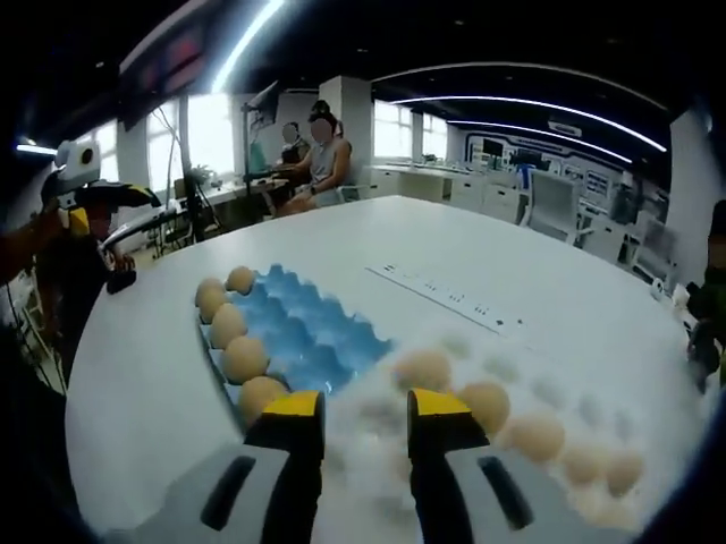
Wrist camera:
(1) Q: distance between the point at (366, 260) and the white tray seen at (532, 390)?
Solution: Around 13.6 in
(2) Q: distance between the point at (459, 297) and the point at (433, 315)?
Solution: Around 2.6 in
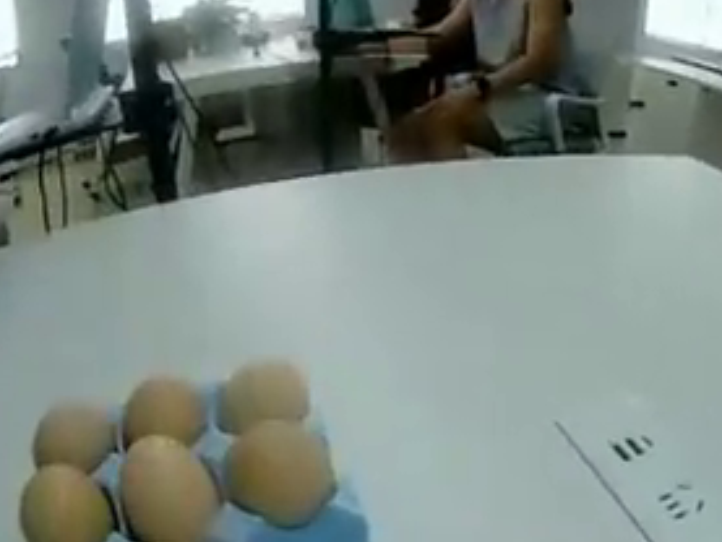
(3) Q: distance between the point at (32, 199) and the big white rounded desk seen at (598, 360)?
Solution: Around 147.4 in
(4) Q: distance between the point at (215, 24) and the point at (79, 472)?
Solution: Around 116.0 in
